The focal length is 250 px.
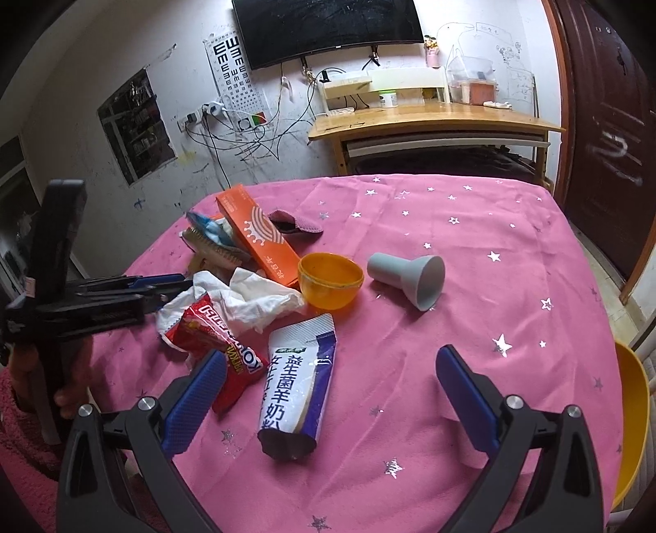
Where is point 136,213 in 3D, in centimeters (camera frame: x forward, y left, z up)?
(159.7, 161.2, 55.2)

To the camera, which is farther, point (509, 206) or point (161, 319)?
point (509, 206)

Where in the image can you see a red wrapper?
(217, 344)

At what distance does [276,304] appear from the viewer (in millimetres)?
149

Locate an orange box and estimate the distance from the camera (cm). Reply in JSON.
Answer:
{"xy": [262, 238], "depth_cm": 17.5}

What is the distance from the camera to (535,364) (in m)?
0.098

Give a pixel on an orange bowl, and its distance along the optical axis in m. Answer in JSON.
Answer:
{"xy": [330, 284], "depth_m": 0.146}

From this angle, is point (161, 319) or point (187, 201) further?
point (187, 201)

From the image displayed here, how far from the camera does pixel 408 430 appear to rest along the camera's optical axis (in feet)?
0.323

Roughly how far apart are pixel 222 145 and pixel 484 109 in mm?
1525

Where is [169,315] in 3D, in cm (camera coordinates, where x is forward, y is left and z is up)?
(16.8, 12.6, -2.8)

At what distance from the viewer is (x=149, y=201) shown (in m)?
1.538

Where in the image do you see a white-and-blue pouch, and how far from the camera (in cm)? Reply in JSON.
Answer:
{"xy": [297, 381], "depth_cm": 10.7}

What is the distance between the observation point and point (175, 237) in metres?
0.344

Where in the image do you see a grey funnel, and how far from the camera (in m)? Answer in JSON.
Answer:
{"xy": [410, 276], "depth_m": 0.138}

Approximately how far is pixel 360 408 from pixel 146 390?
0.525 feet

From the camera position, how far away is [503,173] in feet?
2.803

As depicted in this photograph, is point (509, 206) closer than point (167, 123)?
Yes

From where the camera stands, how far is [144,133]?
46.31 inches

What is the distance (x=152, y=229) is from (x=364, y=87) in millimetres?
1910

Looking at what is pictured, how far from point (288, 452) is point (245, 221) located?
15.2cm

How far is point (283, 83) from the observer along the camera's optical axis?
1086mm
